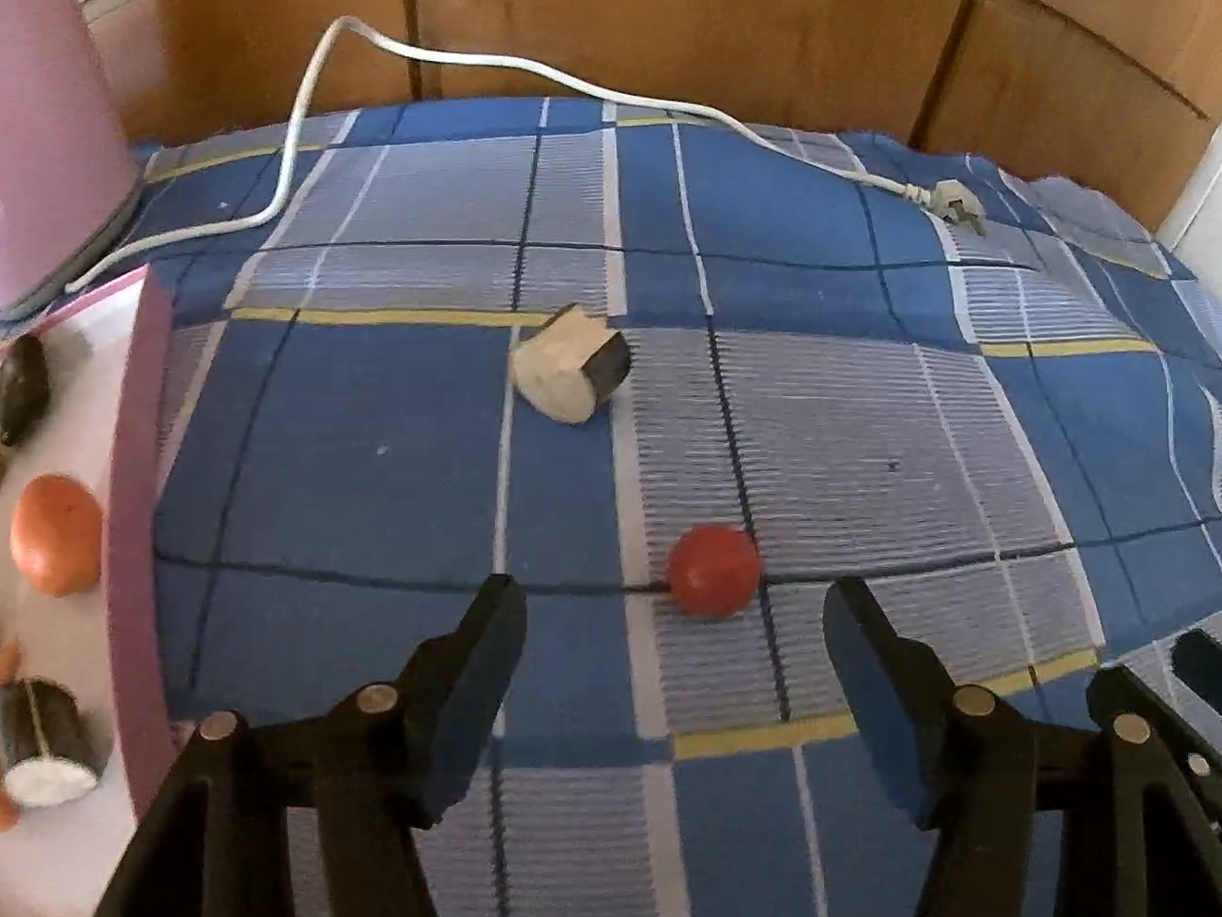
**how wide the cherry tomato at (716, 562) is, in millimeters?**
25 mm

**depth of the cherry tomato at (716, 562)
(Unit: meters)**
0.149 m

